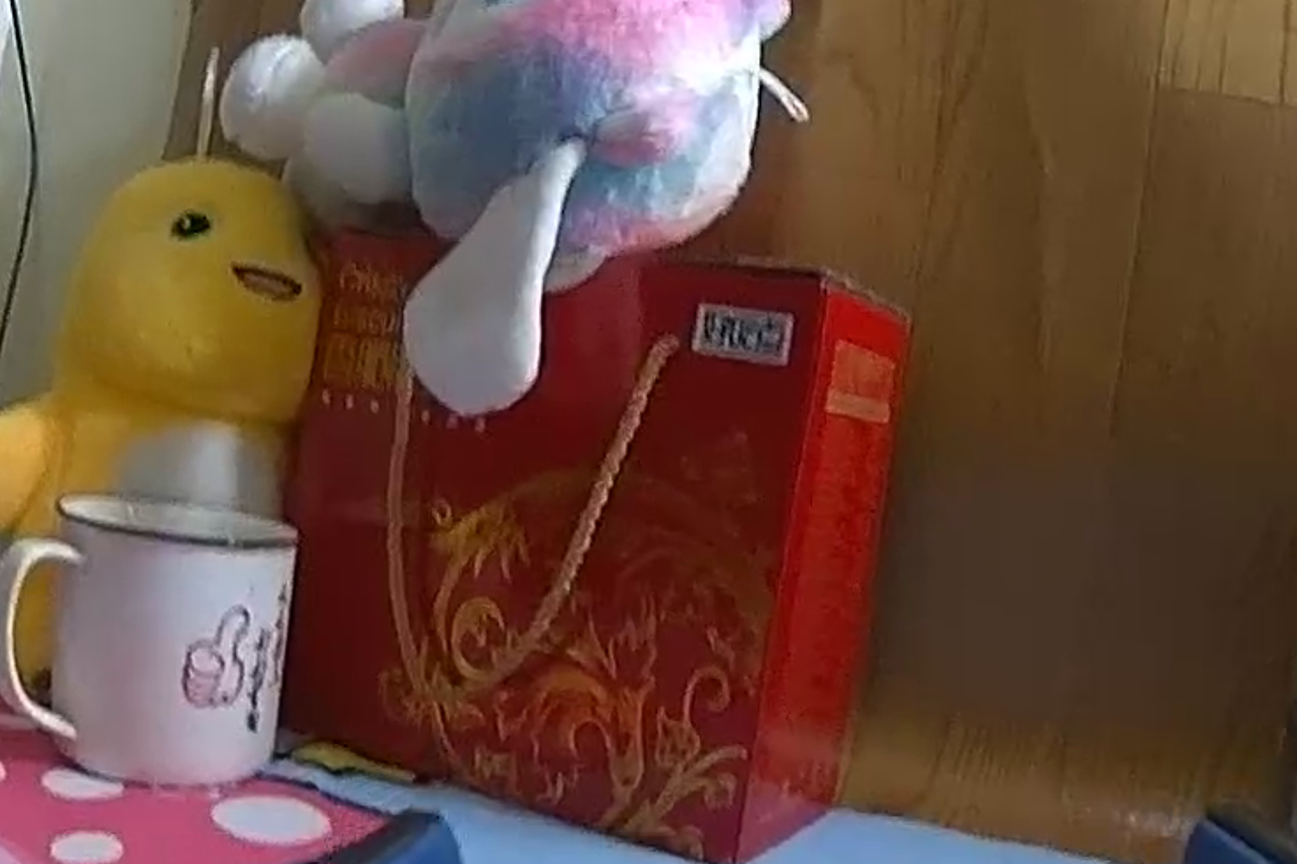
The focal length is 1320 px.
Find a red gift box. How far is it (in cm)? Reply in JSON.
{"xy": [612, 547], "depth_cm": 44.2}
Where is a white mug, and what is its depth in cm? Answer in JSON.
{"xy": [175, 635], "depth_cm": 38.5}
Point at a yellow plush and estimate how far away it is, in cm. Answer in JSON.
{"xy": [175, 350], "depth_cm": 44.3}
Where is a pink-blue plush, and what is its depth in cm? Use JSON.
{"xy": [559, 89], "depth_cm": 42.2}
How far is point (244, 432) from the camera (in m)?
0.474
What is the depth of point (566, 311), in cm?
44.7
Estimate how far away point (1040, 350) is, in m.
0.532
